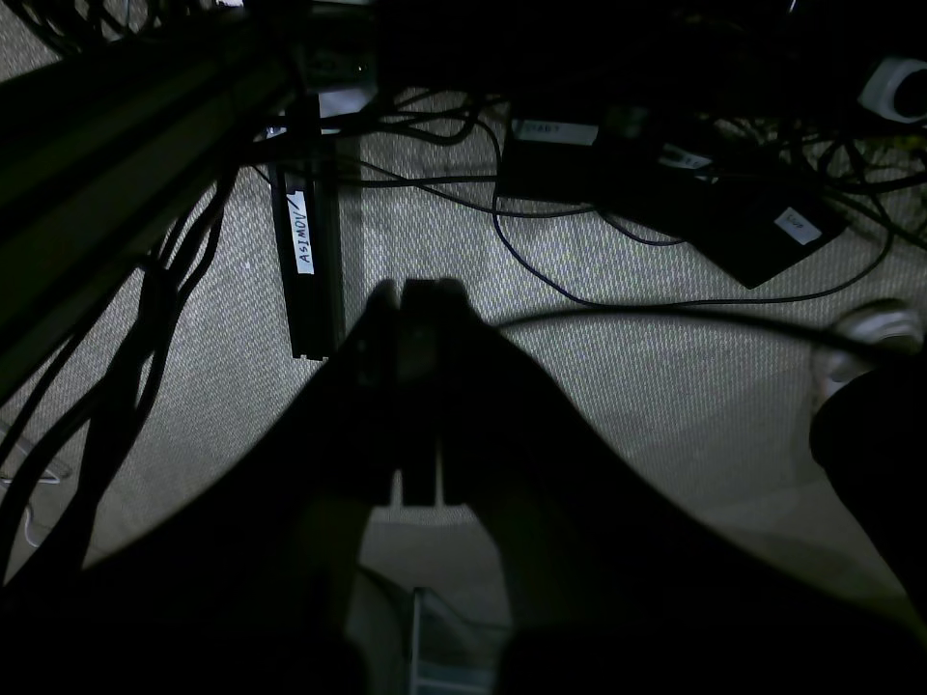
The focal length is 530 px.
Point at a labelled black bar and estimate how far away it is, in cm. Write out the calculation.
Pixel: (304, 260)
Edge pixels: (278, 253), (340, 249)
Span in pixels = sqrt((340 - 278)**2 + (253 - 249)**2) = 62 px
Real span ~ 7.0 cm
Depth = focal length * real span / span in pixels = 530 * 7.0 / 62 = 59.8 cm
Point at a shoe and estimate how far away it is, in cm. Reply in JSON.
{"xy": [873, 333], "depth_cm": 67.7}
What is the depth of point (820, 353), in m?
0.717
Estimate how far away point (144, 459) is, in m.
0.890
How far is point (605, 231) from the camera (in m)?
0.637
